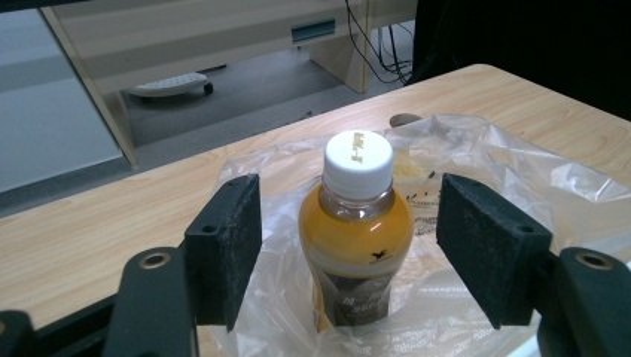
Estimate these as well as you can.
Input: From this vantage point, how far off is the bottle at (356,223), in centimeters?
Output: 14.5cm.
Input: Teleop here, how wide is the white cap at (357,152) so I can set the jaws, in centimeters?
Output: Looks like 2.8cm.
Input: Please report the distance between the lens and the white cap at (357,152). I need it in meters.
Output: It's roughly 0.137m from the lens.
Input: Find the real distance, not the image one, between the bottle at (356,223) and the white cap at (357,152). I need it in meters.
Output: It's about 0.032m.
